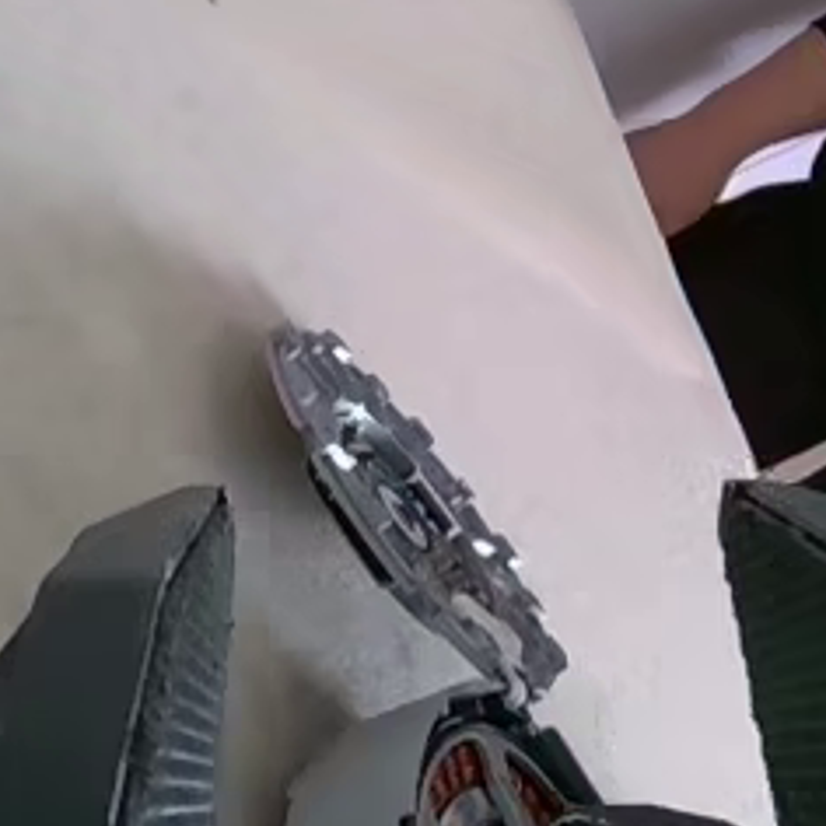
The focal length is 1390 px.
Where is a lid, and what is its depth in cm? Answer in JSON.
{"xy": [407, 512], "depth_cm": 25.8}
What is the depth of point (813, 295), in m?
0.885
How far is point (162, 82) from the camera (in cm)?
28.9
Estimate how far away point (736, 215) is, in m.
0.923
